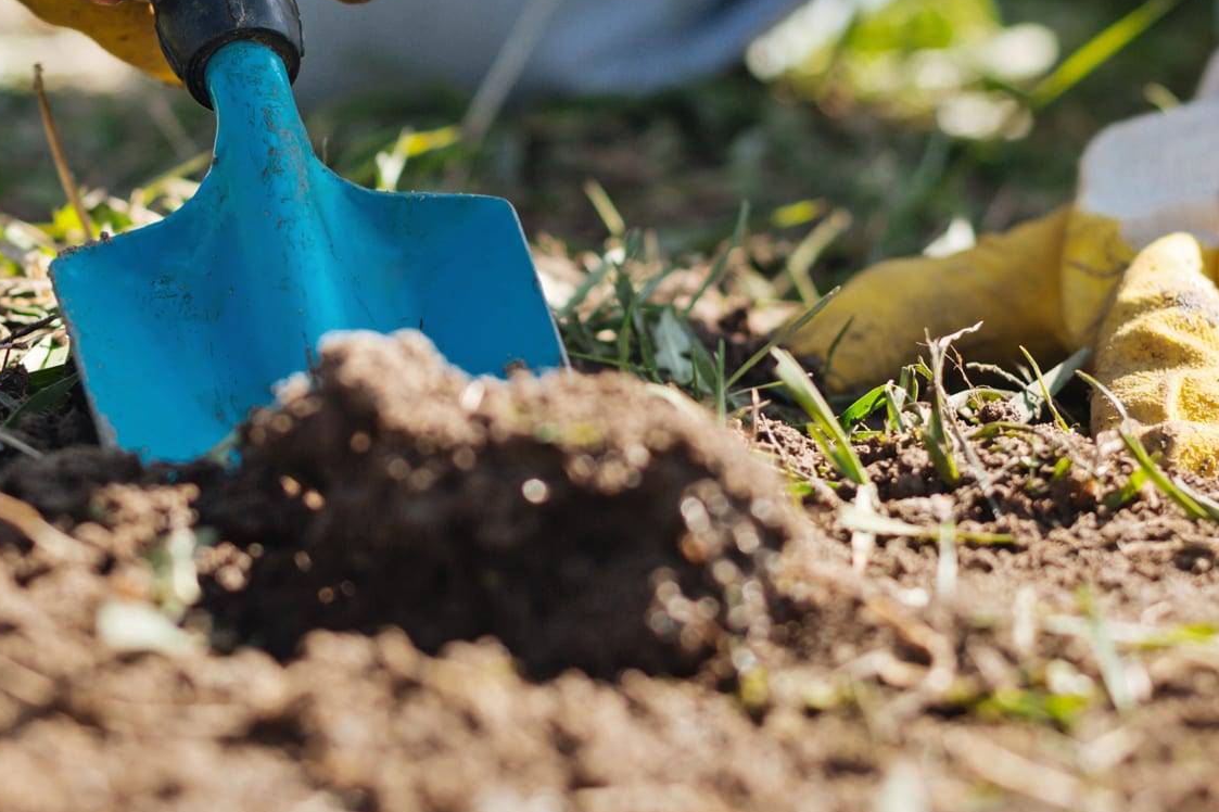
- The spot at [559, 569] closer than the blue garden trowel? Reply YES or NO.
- YES
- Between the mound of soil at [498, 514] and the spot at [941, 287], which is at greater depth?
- The spot at [941, 287]
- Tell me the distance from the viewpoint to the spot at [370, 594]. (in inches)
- 16 in
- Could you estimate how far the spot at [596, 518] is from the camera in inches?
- 16 in
